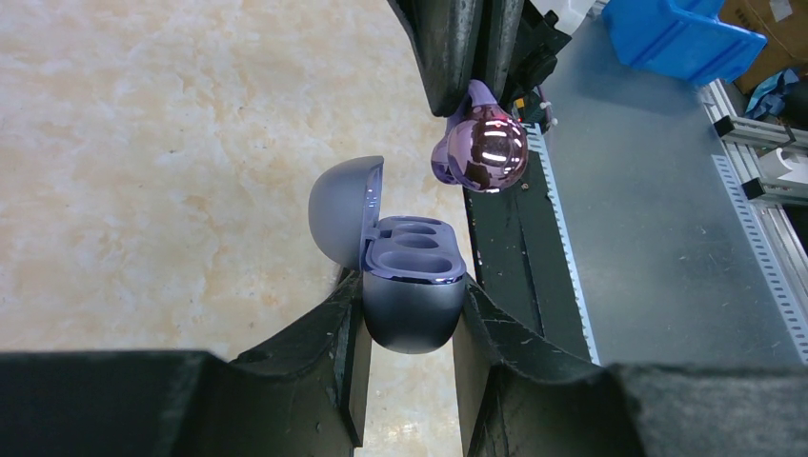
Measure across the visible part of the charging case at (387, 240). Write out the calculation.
Actual span: about 5.4 cm
Edge pixels: (341, 163), (447, 340)
Apparent span = sqrt((447 - 341)^2 + (340 - 163)^2) = 206 px
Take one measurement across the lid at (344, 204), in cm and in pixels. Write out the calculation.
Actual span: about 2.8 cm
Edge pixels: (339, 263), (348, 161)
Apparent span = sqrt((348 - 339)^2 + (263 - 161)^2) = 102 px
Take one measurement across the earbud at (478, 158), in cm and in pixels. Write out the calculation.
Actual span: about 1.9 cm
Edge pixels: (465, 186), (503, 110)
Apparent span = sqrt((503 - 465)^2 + (186 - 110)^2) = 85 px
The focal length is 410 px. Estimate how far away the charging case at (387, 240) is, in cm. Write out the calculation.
Depth = focal length * actual span / apparent span = 410 * 5.4 / 206 = 10.7 cm
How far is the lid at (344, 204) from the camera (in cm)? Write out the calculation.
Depth = focal length * actual span / apparent span = 410 * 2.8 / 102 = 11.3 cm
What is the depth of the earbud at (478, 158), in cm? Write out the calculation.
Depth = focal length * actual span / apparent span = 410 * 1.9 / 85 = 9.2 cm
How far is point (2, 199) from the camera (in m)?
0.324
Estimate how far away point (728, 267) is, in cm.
57.8
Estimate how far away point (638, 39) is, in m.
0.671
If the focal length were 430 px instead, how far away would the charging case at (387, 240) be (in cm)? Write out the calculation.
Depth = focal length * actual span / apparent span = 430 * 5.4 / 206 = 11.3 cm
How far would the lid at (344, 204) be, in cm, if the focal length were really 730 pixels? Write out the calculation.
Depth = focal length * actual span / apparent span = 730 * 2.8 / 102 = 20.0 cm
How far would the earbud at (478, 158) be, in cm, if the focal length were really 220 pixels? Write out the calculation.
Depth = focal length * actual span / apparent span = 220 * 1.9 / 85 = 4.9 cm
